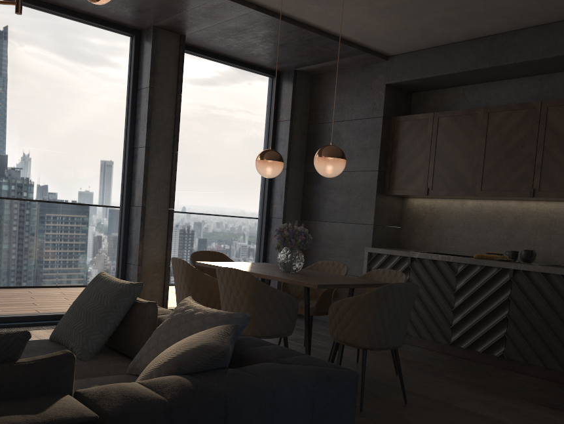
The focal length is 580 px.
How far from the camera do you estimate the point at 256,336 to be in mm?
3725

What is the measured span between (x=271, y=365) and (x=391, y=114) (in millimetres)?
4874

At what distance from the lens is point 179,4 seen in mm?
5298

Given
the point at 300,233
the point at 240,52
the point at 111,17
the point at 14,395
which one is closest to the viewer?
the point at 14,395

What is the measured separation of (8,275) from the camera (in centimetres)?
533

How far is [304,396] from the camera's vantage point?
212 centimetres

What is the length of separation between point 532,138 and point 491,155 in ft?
1.36

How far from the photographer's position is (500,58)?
5.51m

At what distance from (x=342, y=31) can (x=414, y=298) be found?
3.11 m

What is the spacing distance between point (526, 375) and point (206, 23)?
173 inches

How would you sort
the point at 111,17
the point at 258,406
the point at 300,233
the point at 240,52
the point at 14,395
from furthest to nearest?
the point at 240,52 → the point at 111,17 → the point at 300,233 → the point at 258,406 → the point at 14,395

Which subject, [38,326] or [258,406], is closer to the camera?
[258,406]

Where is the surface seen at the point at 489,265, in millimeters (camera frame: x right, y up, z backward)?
(1897, -490, -5281)

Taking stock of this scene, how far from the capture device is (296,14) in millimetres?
5444

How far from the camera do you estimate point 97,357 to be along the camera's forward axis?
2978mm

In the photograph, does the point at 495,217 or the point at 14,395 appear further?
the point at 495,217

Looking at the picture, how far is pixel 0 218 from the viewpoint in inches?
208

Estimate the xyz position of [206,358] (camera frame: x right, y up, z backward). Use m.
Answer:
(-0.27, -0.52, -2.05)

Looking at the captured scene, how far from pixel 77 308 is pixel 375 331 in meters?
1.80

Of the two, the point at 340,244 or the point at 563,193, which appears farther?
the point at 340,244

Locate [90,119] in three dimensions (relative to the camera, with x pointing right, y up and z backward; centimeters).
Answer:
(-191, 91, -581)

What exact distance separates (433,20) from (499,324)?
279cm

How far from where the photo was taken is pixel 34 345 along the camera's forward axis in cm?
310
